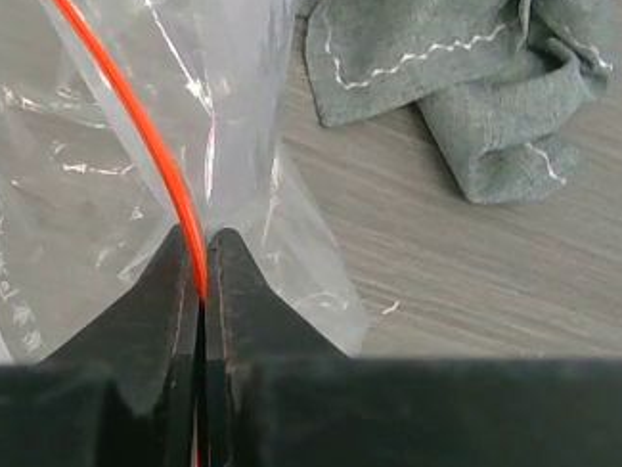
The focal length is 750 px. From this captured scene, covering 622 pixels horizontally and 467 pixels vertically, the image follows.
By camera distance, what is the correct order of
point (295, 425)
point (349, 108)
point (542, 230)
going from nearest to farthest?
point (295, 425) < point (349, 108) < point (542, 230)

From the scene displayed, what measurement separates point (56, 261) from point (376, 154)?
195mm

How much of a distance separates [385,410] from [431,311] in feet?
1.323

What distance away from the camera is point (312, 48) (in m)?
0.443

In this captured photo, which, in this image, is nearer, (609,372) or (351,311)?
(609,372)

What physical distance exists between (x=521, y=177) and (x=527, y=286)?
65 millimetres

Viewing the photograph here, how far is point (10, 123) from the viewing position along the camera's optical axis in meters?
0.356

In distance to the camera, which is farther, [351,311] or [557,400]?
[351,311]

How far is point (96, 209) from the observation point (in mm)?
364

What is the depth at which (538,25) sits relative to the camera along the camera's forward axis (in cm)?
50.4

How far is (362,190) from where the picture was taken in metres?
0.435

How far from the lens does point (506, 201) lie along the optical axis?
478 millimetres

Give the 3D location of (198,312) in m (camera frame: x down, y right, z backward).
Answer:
(0.011, -0.015, -0.102)

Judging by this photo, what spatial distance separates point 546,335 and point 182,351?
0.404 m

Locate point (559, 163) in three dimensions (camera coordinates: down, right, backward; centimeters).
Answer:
(-4.2, 14.4, -45.7)

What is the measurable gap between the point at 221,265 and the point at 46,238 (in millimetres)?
257

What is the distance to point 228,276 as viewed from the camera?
0.113 m

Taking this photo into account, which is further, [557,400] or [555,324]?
[555,324]

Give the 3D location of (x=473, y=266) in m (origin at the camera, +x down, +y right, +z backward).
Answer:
(0.018, 0.092, -0.452)

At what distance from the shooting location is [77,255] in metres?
0.354

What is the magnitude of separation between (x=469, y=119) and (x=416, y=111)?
0.044 m

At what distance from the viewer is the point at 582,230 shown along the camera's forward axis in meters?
0.499

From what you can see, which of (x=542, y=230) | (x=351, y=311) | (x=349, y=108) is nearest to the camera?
(x=351, y=311)
